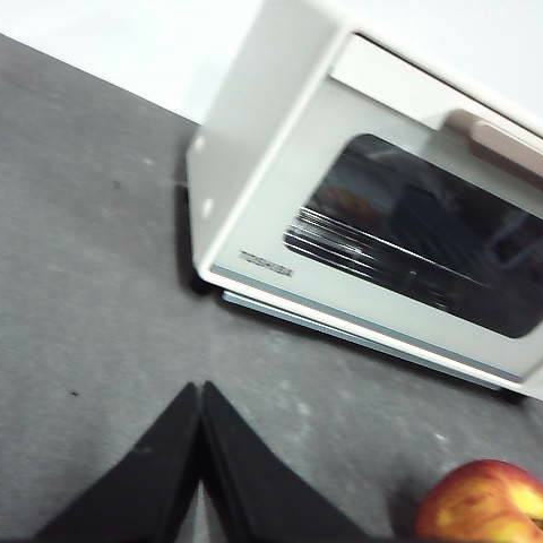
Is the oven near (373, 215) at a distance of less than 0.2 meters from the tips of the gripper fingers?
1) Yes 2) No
2
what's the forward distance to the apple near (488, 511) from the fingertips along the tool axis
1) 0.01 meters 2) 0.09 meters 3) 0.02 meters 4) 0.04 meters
2
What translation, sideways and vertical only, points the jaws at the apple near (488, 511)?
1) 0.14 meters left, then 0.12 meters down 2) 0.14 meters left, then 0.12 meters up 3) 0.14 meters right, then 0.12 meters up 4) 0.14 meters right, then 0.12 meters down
4
